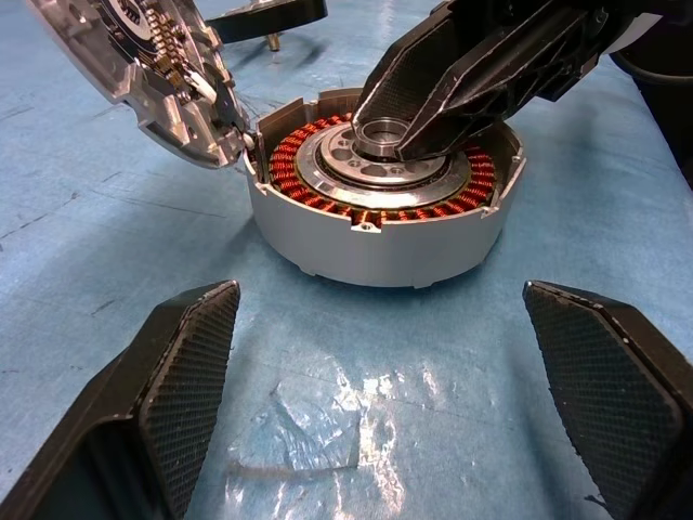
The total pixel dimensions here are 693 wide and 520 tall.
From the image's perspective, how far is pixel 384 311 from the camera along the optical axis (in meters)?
0.133

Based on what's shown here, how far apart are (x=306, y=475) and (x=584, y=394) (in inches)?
2.41

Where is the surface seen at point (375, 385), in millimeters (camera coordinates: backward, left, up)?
(-114, -8, -33)

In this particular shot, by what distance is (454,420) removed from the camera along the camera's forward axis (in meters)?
0.108

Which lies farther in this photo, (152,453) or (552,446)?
(552,446)

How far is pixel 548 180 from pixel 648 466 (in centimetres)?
15.4

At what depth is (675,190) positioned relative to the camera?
19.0 centimetres

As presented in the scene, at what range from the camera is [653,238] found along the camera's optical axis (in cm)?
16.3

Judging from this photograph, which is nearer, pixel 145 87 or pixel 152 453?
pixel 152 453

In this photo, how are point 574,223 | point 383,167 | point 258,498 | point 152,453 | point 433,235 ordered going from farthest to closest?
point 574,223 > point 383,167 > point 433,235 > point 258,498 > point 152,453

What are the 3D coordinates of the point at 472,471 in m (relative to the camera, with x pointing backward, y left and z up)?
(-0.099, -0.029, -0.049)

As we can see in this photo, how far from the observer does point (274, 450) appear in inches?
3.97

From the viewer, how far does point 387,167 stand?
136mm

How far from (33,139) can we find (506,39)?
21.4 cm

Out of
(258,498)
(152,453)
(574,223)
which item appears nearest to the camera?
(152,453)

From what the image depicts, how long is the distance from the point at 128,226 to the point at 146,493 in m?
0.119

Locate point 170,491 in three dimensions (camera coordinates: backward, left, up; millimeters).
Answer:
(-66, 28, -36)

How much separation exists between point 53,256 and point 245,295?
0.233 ft

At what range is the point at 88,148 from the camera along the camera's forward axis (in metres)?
0.199

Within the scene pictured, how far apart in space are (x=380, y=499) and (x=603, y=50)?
0.537ft

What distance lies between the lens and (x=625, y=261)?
15.2 cm

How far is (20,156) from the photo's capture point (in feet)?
0.630
